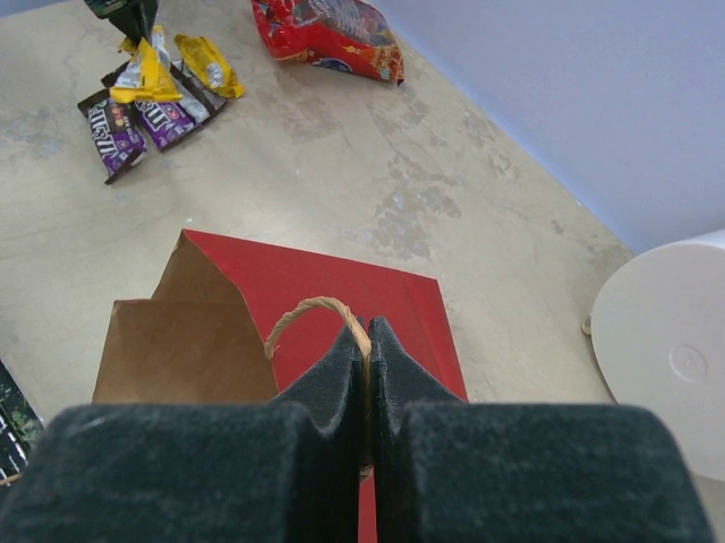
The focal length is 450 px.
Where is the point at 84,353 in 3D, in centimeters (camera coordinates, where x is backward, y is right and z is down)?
(-43.8, -28.4, 7.6)

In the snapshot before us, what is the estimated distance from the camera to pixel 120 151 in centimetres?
51.4

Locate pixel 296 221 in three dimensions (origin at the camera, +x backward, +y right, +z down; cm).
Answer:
(-55.2, -9.1, -7.0)

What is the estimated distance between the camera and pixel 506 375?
0.522 metres

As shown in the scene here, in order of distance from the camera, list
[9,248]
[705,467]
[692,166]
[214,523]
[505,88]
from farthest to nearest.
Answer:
[505,88] → [692,166] → [9,248] → [705,467] → [214,523]

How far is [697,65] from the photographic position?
49.5 centimetres

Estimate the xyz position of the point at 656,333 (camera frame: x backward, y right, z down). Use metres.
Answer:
(-0.448, 0.291, 0.057)

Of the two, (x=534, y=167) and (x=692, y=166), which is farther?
(x=534, y=167)

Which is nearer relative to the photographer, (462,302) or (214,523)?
(214,523)

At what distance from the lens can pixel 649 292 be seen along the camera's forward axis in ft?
1.458

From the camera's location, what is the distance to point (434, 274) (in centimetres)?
56.1

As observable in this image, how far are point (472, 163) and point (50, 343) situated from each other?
0.570m

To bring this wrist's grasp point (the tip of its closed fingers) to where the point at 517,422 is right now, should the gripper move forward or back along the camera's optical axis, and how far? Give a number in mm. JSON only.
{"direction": "back", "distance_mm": 116}

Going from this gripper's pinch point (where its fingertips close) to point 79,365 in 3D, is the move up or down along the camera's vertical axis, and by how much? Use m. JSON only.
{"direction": "down", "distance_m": 0.071}

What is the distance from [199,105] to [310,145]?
0.150m

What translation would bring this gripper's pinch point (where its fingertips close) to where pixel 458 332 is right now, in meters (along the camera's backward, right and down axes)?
(-0.384, 0.107, 0.050)

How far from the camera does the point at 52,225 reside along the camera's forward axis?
1.594 ft

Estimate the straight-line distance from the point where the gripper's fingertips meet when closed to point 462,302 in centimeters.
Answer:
41.9

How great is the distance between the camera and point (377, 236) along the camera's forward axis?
56.7 cm

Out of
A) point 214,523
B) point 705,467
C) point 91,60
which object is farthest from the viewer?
point 91,60

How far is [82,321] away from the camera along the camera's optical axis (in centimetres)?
45.0

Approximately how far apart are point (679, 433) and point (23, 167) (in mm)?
774

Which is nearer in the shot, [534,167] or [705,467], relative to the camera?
[705,467]

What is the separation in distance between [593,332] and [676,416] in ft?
0.405

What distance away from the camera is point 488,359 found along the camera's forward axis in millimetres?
526

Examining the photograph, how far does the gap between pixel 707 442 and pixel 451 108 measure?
546 mm

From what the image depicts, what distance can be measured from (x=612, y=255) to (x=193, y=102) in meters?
0.612
